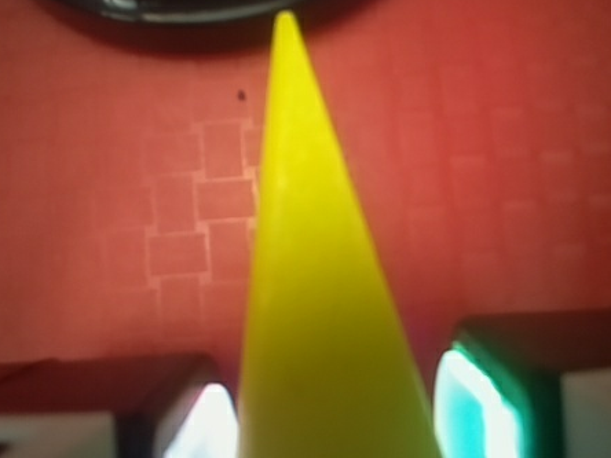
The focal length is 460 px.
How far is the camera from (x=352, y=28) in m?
0.08

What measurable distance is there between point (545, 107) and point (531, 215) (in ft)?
0.07

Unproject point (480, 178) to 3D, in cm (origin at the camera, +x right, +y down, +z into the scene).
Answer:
(3.0, -0.9, 7.7)

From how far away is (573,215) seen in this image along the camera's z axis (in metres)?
0.08

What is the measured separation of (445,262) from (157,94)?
0.06 metres

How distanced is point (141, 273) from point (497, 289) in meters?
0.06

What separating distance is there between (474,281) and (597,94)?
43 millimetres

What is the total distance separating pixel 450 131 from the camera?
0.255 ft

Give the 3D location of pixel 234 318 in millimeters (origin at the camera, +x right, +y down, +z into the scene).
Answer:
(-12, 15, 75)

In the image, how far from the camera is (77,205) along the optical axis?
0.254ft

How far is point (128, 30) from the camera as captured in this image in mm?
81

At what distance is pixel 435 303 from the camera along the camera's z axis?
75 millimetres

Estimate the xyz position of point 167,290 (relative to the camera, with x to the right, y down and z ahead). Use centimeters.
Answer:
(-2.3, 1.0, 7.6)

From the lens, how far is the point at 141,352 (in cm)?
7.5

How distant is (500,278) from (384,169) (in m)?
0.03

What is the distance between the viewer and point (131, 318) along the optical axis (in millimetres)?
75

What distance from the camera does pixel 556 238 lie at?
2.98 inches

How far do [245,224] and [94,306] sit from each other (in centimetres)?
2.8
